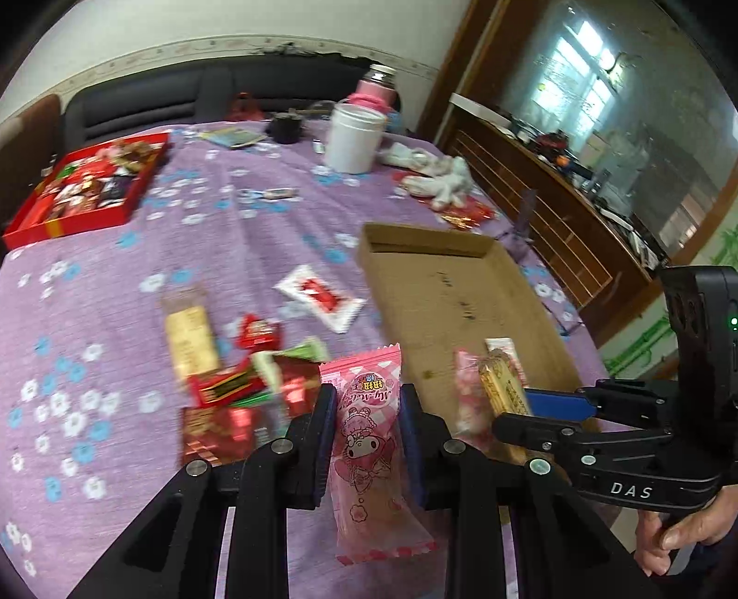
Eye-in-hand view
Is the purple tablecloth at pixel column 137, row 322 out past 50 centimetres from the camera? Yes or no?
No.
Range to the cardboard box at pixel column 443, row 293 in cm? Reply in plain English.
Its depth is about 31.7 centimetres.
farther from camera: the spot at column 319, row 467 or the spot at column 203, row 192? Reply in plain English.
the spot at column 203, row 192
What's the depth of the spot at column 412, row 263 in this frame in cm? Reply in plain English.
Somewhere near 33.5 centimetres.
camera to the pink snack packet at pixel column 370, row 442 longer than camera to the spot at column 556, row 228? Yes or no?
No.
